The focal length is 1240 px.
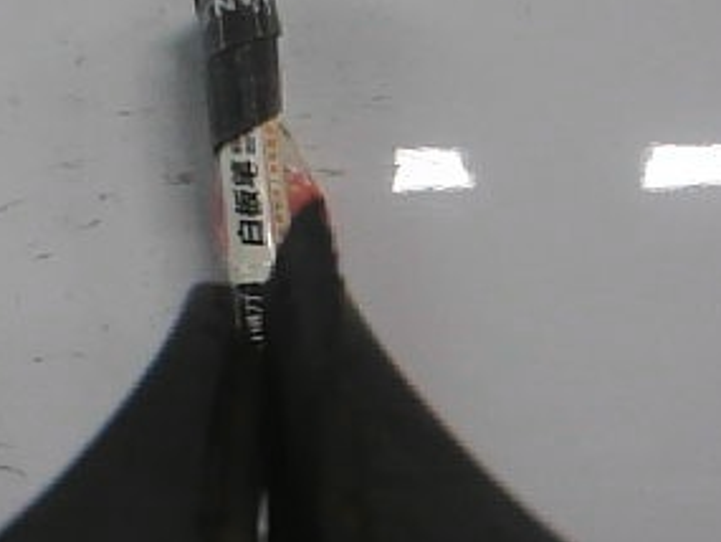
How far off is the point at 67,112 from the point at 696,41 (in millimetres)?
168

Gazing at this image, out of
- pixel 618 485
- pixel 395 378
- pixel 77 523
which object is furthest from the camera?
pixel 618 485

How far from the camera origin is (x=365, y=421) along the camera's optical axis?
8.8cm

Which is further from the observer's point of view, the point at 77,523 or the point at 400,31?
the point at 400,31

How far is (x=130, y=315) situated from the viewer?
12.90 inches

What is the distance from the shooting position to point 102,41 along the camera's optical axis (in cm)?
32.8

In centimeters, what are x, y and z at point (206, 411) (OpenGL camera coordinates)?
(-1.1, -1.0, -8.8)

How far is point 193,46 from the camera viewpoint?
328 millimetres

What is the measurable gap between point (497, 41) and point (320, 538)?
0.869ft

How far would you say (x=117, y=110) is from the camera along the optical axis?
328 mm

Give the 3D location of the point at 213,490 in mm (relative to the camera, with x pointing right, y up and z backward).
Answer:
(-9, -13, -79)

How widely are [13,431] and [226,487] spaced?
261 mm

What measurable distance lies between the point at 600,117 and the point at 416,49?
0.05 meters

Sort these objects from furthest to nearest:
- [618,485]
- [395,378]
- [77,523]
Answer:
[618,485] → [395,378] → [77,523]

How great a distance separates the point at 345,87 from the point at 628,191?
3.07 inches

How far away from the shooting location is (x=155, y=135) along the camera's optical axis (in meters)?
0.33

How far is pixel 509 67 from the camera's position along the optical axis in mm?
330

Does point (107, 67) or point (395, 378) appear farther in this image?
point (107, 67)

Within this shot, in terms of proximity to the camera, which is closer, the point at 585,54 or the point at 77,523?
the point at 77,523

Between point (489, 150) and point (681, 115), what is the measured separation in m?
0.05

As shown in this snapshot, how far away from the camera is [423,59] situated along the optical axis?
1.084ft

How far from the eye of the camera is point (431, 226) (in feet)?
1.08

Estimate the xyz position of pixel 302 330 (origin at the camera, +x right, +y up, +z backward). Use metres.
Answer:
(-0.005, -0.005, -0.103)
